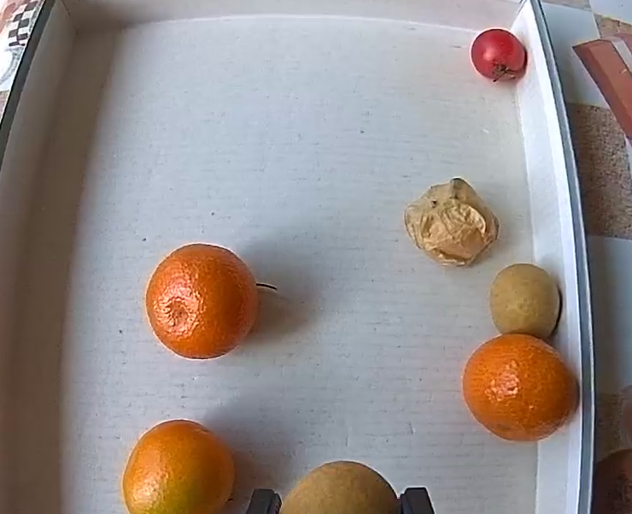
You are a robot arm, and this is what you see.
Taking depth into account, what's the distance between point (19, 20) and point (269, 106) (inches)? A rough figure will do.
~6 inches
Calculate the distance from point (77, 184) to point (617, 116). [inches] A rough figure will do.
~10 inches
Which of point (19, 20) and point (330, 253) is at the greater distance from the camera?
Point (19, 20)
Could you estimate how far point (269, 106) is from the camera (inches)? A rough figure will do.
~8 inches
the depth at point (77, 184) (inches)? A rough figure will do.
~8 inches
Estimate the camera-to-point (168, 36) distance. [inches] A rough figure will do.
~9 inches
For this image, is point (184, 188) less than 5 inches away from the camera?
No
